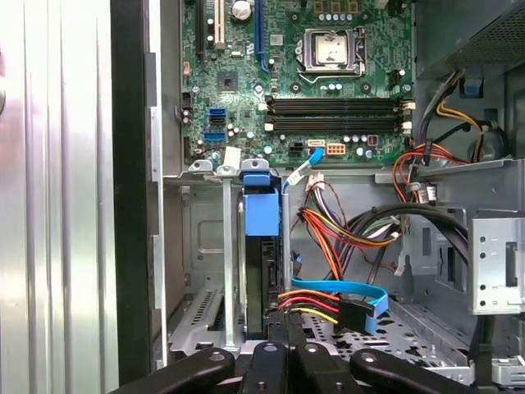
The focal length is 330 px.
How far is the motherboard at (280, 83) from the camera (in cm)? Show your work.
Physical size ≈ 24.6 cm
Endpoints: (183, 83), (411, 83)
Size in pixels = 411 - 183 = 228 px
Distance from the camera = focal length · physical size / size in pixels = 330 · 24.6 / 228 = 35.6 cm
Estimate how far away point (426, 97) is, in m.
0.36
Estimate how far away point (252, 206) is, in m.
0.21
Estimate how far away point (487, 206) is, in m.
0.24
